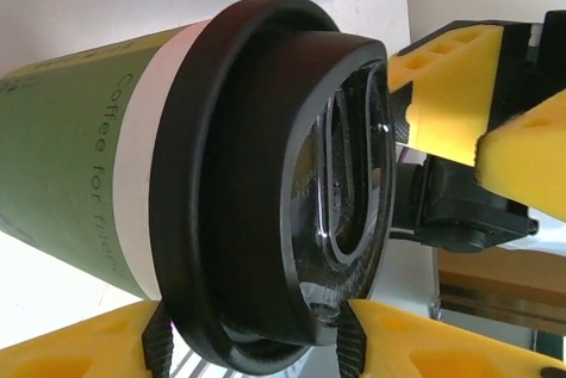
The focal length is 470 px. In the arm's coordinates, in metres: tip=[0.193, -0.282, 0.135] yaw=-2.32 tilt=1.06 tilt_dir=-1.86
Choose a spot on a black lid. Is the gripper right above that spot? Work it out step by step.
Black lid: pixel (273, 173)
Where the gripper would land: (254, 322)
Offset right in the picture ≈ -0.004 m
Offset up in the picture ≈ 0.031 m
Picture right, in the arm's axes = (cos(yaw), sin(yaw)) = (cos(-2.32), sin(-2.32)) = (-0.681, -0.732)
Picture up, in the arm's axes = (-sin(yaw), cos(yaw)) = (0.732, -0.681)
Move = offset right * picture right + offset up * picture up = -0.004 * (-0.681, -0.732) + 0.031 * (0.732, -0.681) = (0.025, -0.018) m
New position = tip + move = (0.193, -0.282) + (0.025, -0.018) = (0.218, -0.300) m
Distance to move = sqrt(0.025^2 + (-0.018)^2) = 0.031 m
Lined up (within 0.02 m)? 0.031 >= 0.02, so no
